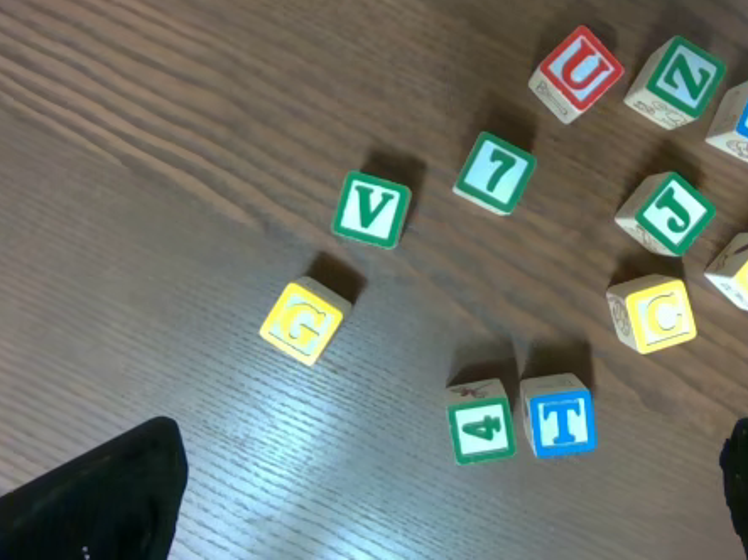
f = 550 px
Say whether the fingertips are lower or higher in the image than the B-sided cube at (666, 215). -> lower
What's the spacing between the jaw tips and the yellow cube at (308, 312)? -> 17.5 centimeters
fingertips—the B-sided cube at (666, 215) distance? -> 20.2 centimeters
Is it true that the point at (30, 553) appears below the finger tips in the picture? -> yes
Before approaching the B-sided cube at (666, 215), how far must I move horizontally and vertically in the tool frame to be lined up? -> 10.3 centimeters to the right, 2.4 centimeters down
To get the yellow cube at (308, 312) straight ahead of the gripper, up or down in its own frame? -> down
